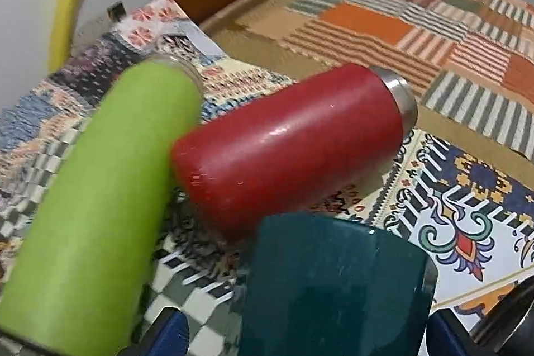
Prompt: With an aperture of 2 centimetres, is the gripper too narrow for the red bottle @ (287, 145)? True or false?
Response: true

Prompt: Is the red bottle @ (287, 145) to the left or right of the lime-green bottle @ (96, 212) in the image?
Response: right

Prompt: Determine whether the lime-green bottle @ (96, 212) is down or up from the red bottle @ (287, 145) in the image.
Response: down

